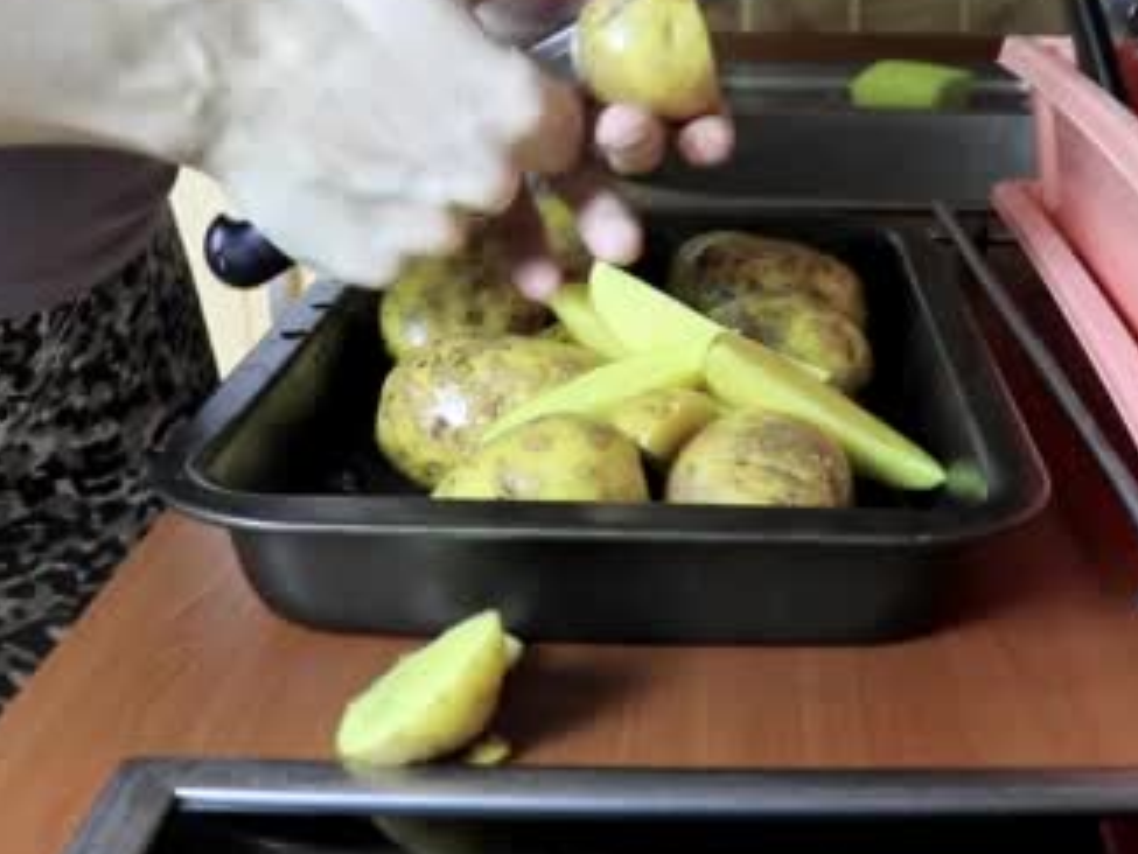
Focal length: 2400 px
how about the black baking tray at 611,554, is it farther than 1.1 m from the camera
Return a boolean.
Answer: false
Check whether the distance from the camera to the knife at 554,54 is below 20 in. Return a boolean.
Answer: false
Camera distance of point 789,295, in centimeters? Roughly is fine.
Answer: I'd estimate 89 cm.
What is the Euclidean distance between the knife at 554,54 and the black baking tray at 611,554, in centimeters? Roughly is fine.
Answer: Just about 24 cm.
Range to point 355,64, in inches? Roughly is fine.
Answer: About 29 in.
